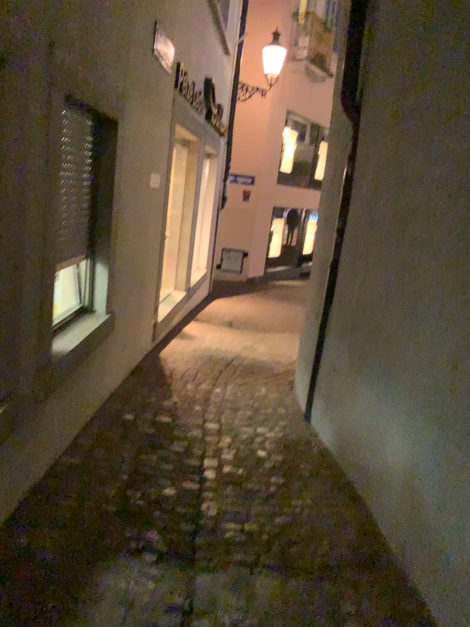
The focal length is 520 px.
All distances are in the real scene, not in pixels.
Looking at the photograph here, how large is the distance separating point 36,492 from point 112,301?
1.64 metres

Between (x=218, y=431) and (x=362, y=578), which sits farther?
(x=218, y=431)

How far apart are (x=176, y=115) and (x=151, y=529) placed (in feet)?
12.7

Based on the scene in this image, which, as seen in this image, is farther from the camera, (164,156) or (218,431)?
(164,156)

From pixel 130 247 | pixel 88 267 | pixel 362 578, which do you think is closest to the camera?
pixel 362 578

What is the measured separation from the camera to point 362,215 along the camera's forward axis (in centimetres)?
293

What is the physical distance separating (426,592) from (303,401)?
2.08 meters

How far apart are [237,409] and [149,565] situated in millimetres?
1979

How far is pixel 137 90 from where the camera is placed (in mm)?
3311

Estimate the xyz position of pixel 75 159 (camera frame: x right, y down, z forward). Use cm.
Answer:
(-80, -75, 262)

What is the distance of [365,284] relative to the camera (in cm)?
284

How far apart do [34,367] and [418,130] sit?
1912 mm

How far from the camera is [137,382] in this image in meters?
4.28

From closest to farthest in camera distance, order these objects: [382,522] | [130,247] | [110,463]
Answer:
[382,522] < [110,463] < [130,247]

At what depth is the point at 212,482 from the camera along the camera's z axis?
273cm

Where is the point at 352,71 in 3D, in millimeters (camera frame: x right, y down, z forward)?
(732, -1457, 3209)

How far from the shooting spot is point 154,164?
4.19 meters

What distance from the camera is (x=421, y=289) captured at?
2160 mm

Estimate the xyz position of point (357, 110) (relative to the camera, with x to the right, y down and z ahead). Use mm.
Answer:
(736, -1172, 3098)

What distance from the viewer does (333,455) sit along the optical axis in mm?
3129

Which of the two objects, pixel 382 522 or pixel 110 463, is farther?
pixel 110 463

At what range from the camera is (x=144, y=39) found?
131 inches

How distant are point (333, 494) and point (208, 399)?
62.2 inches
